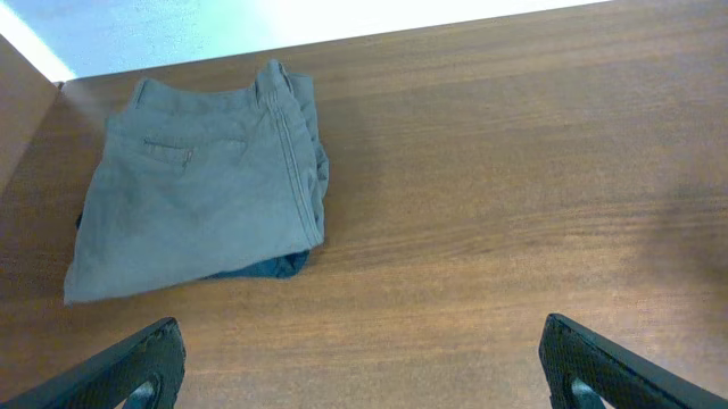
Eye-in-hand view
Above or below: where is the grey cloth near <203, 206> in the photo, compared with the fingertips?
Above.
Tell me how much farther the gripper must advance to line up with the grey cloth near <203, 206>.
Around 25 cm.
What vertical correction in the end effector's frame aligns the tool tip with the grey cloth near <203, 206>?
Down: 9 cm.
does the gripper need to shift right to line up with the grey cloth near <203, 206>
No.
